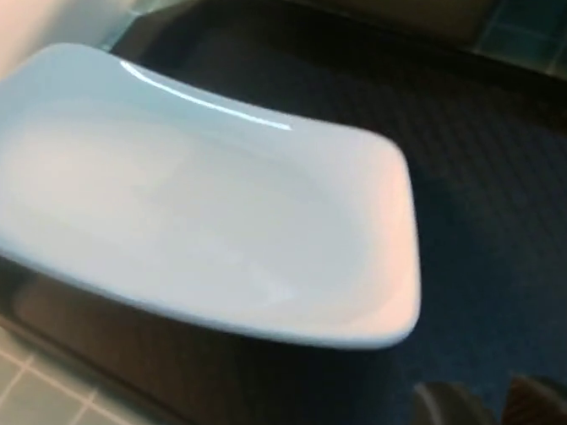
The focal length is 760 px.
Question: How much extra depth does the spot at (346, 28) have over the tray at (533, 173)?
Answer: Roughly 7.6 cm

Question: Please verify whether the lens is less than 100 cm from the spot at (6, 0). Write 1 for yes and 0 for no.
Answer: 1

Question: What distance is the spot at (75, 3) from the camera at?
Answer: Roughly 52.3 cm

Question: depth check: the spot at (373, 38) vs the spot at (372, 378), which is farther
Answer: The spot at (373, 38)

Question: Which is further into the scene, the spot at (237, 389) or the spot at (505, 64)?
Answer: The spot at (505, 64)

